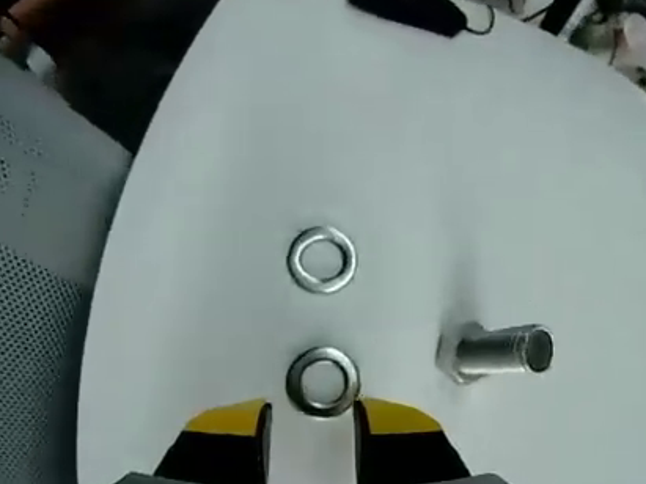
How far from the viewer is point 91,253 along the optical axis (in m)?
0.18

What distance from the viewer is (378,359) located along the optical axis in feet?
0.53

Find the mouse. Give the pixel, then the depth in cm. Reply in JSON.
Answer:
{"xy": [406, 0], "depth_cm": 23.2}

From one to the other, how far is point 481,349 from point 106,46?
2.565ft

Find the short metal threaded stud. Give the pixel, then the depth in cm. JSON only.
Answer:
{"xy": [497, 351], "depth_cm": 11.6}

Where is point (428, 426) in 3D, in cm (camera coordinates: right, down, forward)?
(3.2, 5.4, 8.3)

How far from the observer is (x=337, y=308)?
168 millimetres

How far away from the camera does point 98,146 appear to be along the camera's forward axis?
170 millimetres

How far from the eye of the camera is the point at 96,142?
0.17 metres

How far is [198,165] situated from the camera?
0.19 m

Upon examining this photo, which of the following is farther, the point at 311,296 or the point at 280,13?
the point at 280,13

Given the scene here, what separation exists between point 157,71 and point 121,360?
0.59 metres

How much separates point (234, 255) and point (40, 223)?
4.73 inches

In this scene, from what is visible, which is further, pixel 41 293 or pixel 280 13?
pixel 280 13

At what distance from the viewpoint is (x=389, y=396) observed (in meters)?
0.15

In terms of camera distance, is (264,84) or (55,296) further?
(264,84)

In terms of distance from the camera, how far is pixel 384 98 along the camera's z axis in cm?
21.6

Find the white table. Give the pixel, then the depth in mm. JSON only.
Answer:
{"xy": [528, 162], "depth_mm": 207}

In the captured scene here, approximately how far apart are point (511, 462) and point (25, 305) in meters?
0.30

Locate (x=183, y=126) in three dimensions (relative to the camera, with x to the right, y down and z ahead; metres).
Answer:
(-0.094, -0.080, 0.203)
